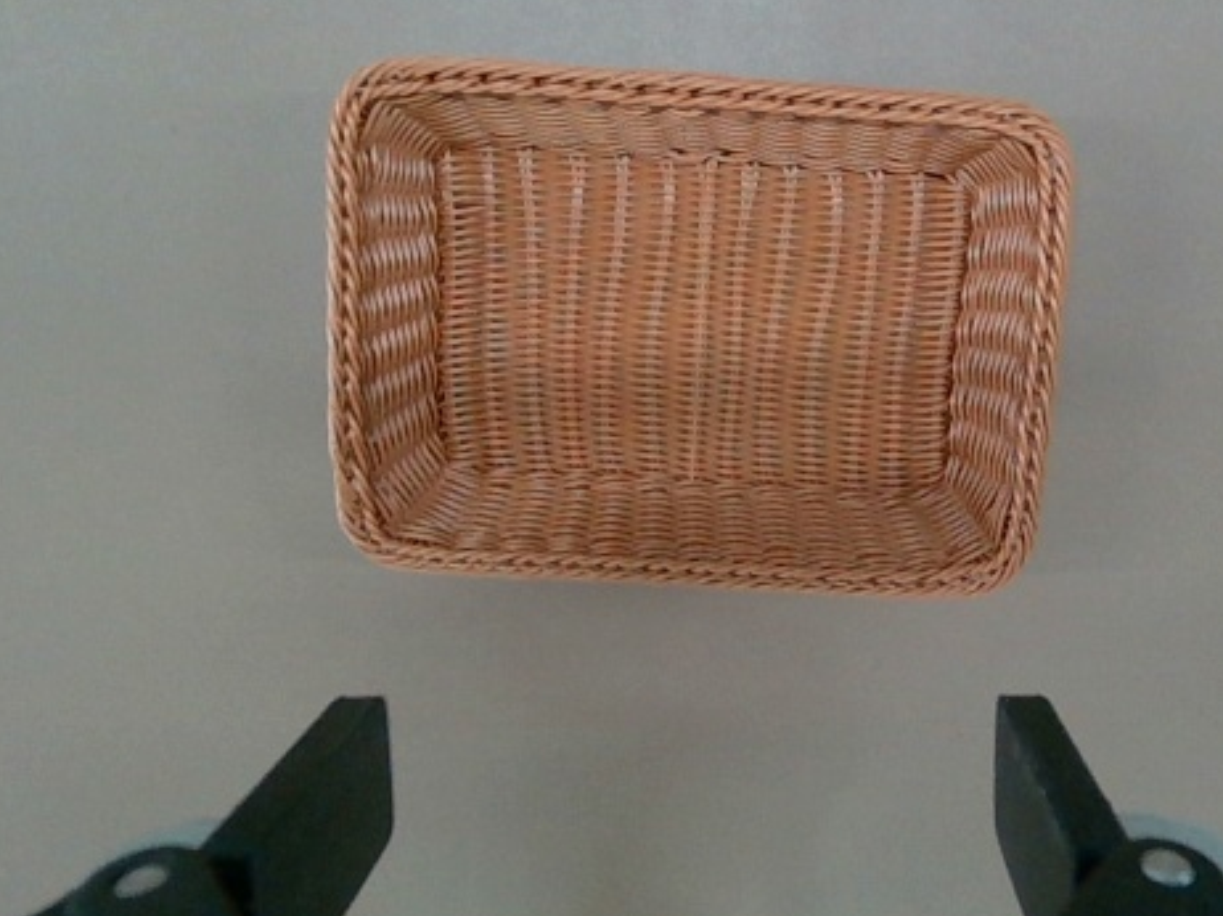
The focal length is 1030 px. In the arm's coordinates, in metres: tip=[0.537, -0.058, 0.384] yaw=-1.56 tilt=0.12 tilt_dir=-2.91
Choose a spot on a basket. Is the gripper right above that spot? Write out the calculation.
Basket: at (673, 326)
Where the gripper would land: (720, 302)
Error right in the image ~ -0.024 m
Error up in the image ~ -0.012 m
Image right, in the arm's axes = (cos(yaw), sin(yaw)) = (cos(-1.56), sin(-1.56)) = (0.011, -1.000)
Image up, in the arm's axes = (-sin(yaw), cos(yaw)) = (1.000, 0.011)
Move = error right * image right + error up * image up = -0.024 * (0.011, -1.000) + (-0.012) * (1.000, 0.011) = (-0.012, 0.024) m
Target = tip + move = (0.537, -0.058) + (-0.012, 0.024) = (0.525, -0.034) m
Length of the move = sqrt((-0.012)**2 + 0.024**2) = 0.027 m
Lined up (within 0.02 m)? 0.027 >= 0.02, so no
